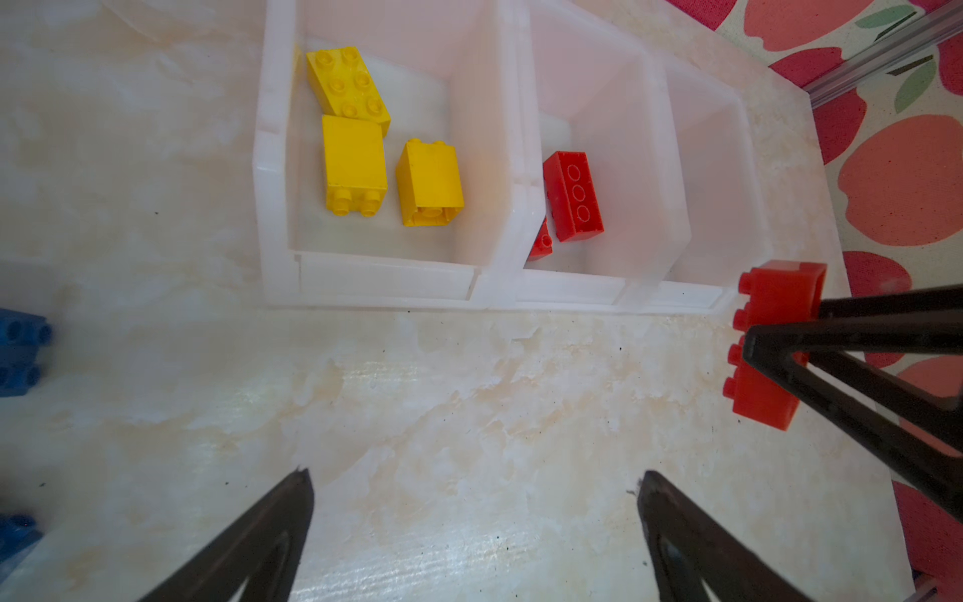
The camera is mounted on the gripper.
> In gripper coordinates, how is the yellow brick @ (342, 84) offset from the fingertips?
1) 7.6 centimeters left, 10.2 centimeters up, 17.2 centimeters forward
2) 7.6 centimeters right, 10.2 centimeters down, 17.2 centimeters forward
3) 7.6 centimeters right, 10.2 centimeters up, 17.2 centimeters forward
4) 7.6 centimeters left, 10.2 centimeters down, 17.2 centimeters forward
1)
